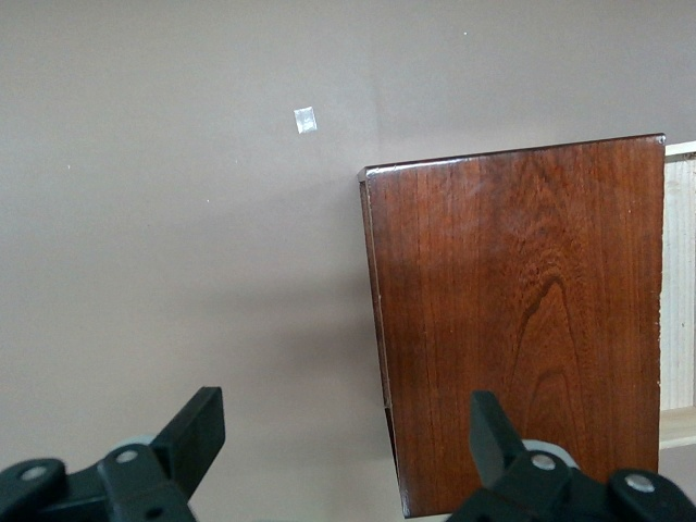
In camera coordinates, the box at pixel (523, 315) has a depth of 0.375 m.
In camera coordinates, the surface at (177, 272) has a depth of 0.566 m.
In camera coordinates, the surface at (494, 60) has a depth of 0.530 m.
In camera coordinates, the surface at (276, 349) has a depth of 0.589 m.
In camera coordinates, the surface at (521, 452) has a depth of 0.114 m.
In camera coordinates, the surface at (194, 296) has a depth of 0.573 m.
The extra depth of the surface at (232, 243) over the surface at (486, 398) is 0.421 m.
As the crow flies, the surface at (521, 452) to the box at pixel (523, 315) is 0.282 m.
